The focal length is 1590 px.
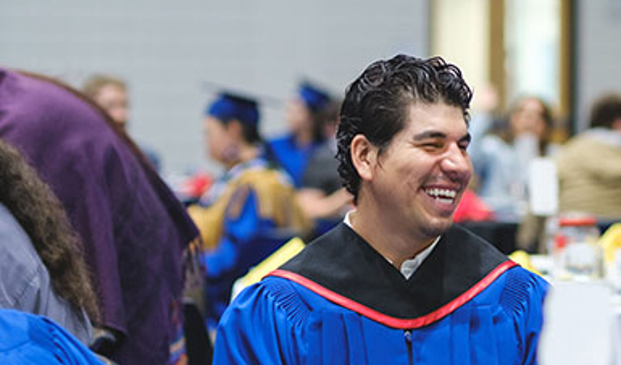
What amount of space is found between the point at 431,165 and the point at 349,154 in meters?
0.18

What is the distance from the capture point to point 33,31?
12416 mm

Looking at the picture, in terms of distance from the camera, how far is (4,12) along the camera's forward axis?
40.5 feet

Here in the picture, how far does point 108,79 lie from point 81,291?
5571 millimetres

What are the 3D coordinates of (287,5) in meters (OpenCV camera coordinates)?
(-0.18, -1.44, 13.13)

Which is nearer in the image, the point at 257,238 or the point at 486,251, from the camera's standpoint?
the point at 486,251

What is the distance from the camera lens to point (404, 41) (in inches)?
532

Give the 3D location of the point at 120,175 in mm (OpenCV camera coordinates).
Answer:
(-477, -17, 4075)

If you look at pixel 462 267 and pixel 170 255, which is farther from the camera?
pixel 170 255

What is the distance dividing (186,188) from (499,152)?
83.8 inches

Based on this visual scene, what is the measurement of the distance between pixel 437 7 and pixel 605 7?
1.53 m

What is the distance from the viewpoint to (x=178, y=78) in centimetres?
1286

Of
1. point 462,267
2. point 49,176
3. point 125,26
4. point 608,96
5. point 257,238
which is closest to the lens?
point 462,267

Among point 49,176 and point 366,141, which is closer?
point 366,141

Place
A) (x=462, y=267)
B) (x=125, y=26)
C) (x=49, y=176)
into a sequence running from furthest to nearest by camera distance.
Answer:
(x=125, y=26)
(x=49, y=176)
(x=462, y=267)

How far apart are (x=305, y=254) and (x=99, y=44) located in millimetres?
9910

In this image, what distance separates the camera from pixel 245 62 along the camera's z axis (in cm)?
1305

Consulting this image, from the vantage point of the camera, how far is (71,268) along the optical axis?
11.3 feet

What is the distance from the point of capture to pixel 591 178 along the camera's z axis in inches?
328

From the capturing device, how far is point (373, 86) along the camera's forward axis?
2.96 meters

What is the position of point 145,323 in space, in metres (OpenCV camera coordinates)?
(-0.42, 0.36, 4.12)

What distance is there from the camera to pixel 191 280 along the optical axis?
14.6 ft

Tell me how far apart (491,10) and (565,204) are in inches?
227
